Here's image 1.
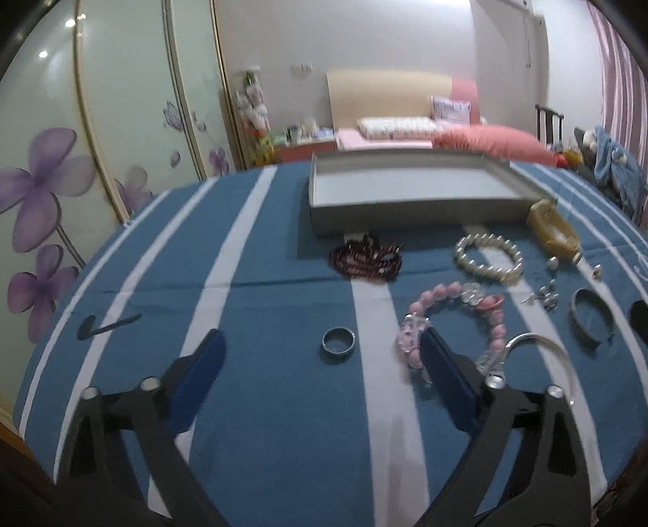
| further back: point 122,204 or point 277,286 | point 122,204 |
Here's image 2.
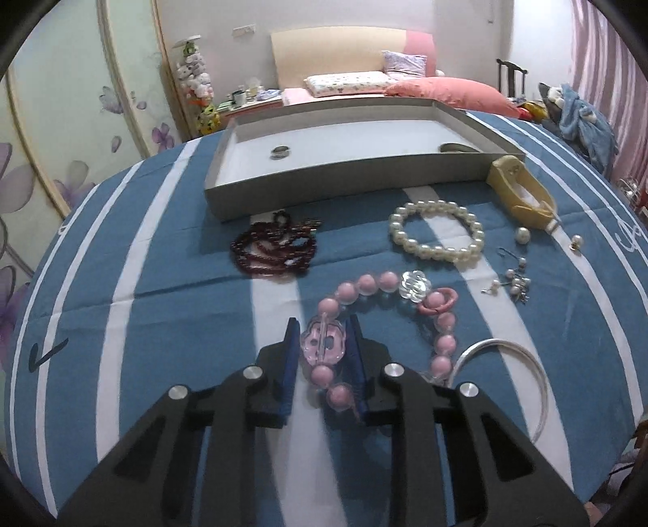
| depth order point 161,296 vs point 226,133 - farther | point 226,133 |
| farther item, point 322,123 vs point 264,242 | point 322,123 |
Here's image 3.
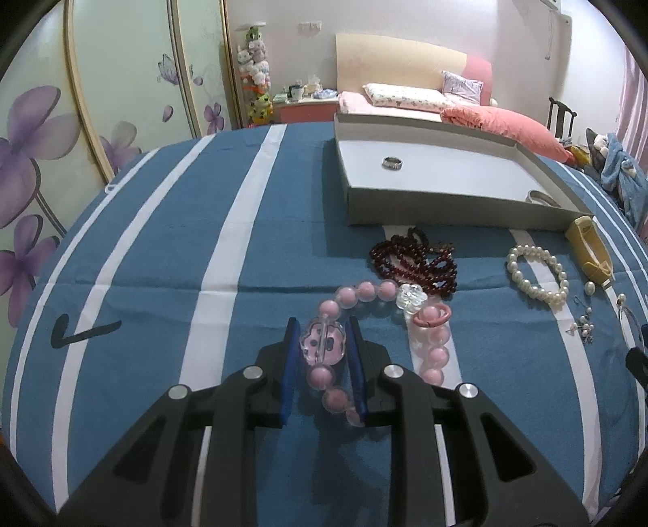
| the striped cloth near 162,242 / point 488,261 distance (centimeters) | 28 |
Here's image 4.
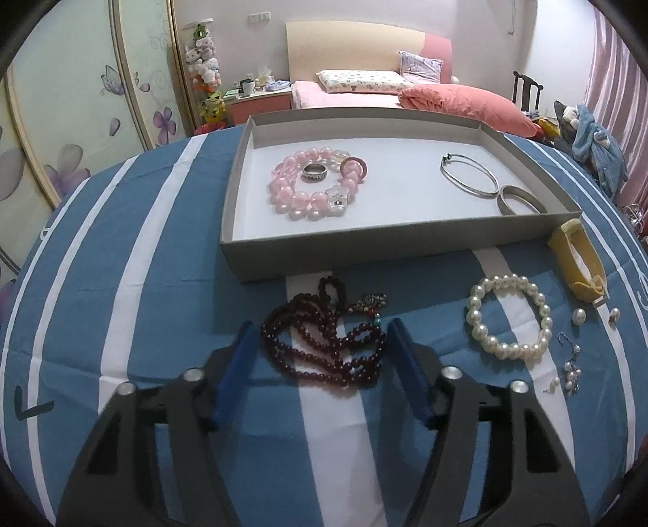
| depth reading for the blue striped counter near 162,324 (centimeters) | 12 |
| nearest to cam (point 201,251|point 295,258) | point 295,258 |
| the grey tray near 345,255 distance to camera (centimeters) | 14 |
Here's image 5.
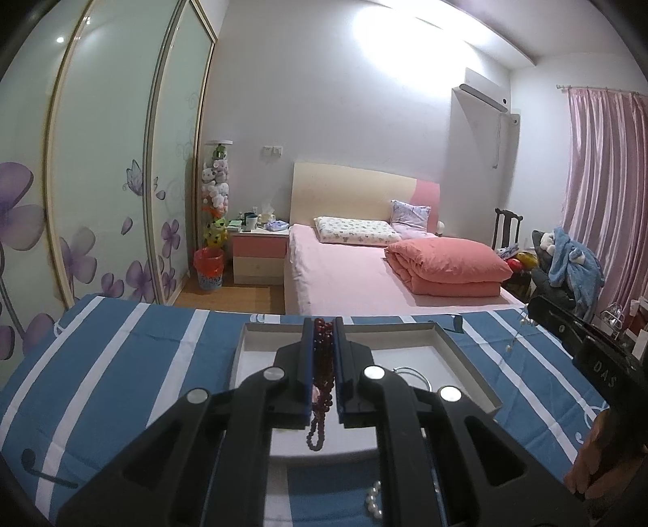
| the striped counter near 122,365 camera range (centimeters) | 24 |
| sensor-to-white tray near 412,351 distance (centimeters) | 37 |
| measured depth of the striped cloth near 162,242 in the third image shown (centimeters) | 19 |
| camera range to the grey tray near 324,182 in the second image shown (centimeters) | 18 |
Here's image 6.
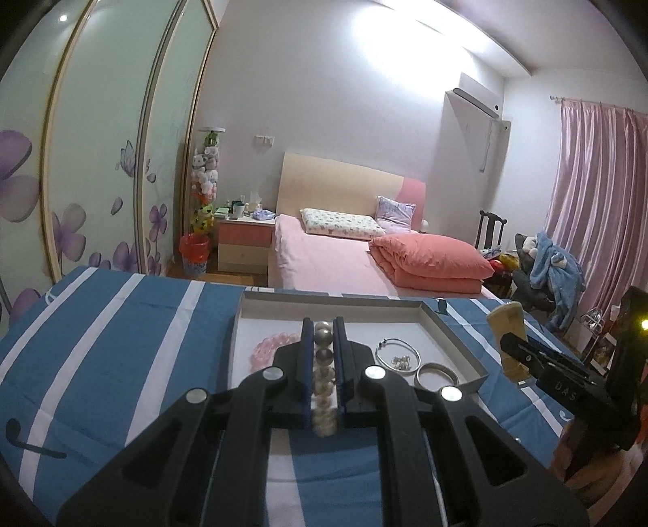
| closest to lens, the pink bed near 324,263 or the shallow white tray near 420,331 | shallow white tray |
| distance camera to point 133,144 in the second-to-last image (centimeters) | 91 |
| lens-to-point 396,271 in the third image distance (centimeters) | 16 |
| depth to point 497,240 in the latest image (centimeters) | 240 |
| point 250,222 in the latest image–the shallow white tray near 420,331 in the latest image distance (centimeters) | 169 |
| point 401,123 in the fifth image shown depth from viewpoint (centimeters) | 204 |
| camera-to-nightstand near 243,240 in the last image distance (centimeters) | 190 |
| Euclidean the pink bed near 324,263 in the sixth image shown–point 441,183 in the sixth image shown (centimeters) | 190 |
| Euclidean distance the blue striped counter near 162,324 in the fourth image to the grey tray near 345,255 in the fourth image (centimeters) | 12 |
